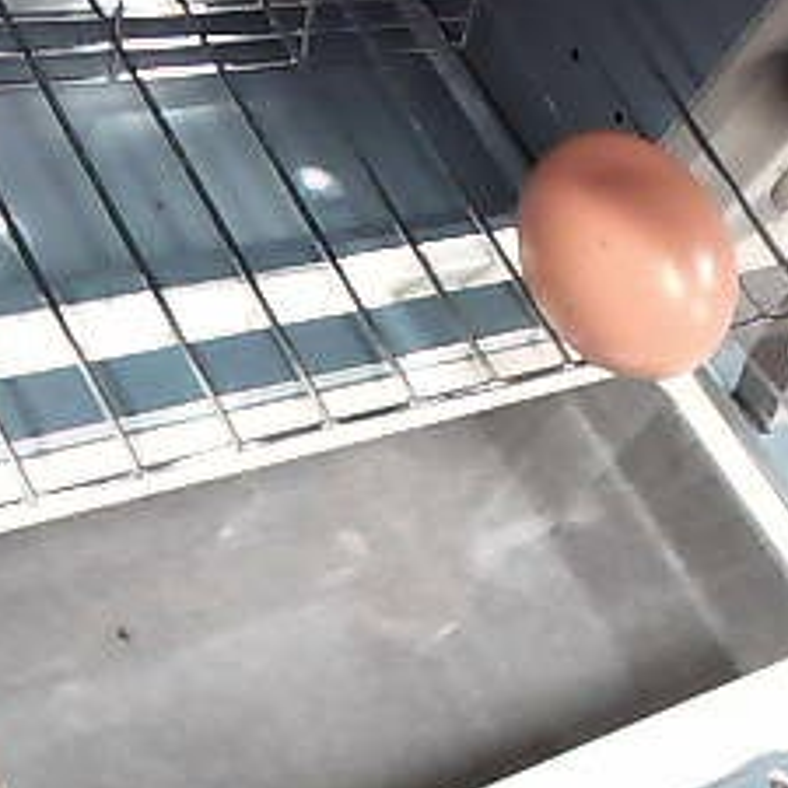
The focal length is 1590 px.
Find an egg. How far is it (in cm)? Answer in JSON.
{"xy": [628, 246], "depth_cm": 34.1}
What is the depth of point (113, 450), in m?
0.359
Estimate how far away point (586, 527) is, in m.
0.453
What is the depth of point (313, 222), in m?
0.444
